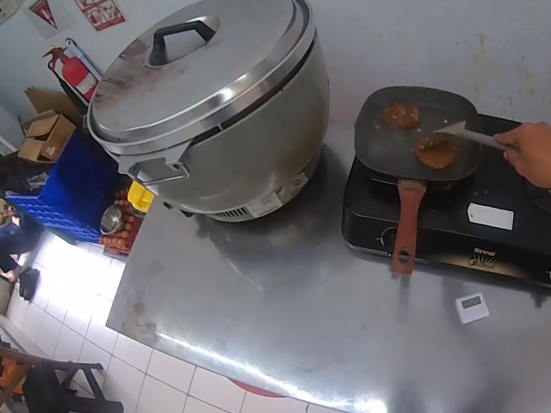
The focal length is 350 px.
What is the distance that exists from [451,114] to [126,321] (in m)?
0.927

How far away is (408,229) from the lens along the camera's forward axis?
20.81 inches

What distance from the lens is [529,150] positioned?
0.324 meters

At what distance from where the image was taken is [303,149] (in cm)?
70.0

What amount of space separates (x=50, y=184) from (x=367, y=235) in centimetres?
173.7

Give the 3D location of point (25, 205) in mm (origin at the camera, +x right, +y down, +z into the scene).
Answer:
(-1587, -70, 1797)

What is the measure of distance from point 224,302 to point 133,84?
0.516 metres

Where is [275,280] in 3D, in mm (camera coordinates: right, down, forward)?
(-2, 168, 790)

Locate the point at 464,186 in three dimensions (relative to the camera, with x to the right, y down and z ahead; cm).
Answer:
(36.7, -4.8, 61.9)

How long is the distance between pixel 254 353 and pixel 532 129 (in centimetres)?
65.6

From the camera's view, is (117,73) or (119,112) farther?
(117,73)

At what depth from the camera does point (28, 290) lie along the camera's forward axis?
2415mm

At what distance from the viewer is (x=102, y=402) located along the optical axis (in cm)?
152.8

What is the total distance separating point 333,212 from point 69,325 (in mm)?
2218

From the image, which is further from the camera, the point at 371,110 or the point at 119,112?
the point at 371,110

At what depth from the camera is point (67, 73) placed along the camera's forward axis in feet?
4.309

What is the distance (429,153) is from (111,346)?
200.7cm

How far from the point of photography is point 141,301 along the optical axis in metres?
0.852

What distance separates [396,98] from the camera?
692mm

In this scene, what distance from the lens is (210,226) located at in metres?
0.954
